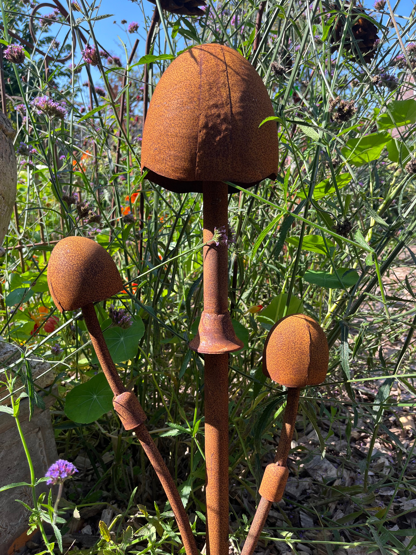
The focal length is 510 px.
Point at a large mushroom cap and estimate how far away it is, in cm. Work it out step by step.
Location: (209, 122)
Edge pixels: (195, 191), (226, 46)
Size in pixels = sqrt((226 - 195)^2 + (191 - 46)^2) = 148 px
True size: about 16.5 cm
Distance from the camera = focal length * true size / size in pixels = 510 * 16.5 / 148 = 56.9 cm
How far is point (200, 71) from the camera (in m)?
0.567
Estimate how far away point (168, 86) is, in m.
0.578
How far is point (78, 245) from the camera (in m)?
0.593
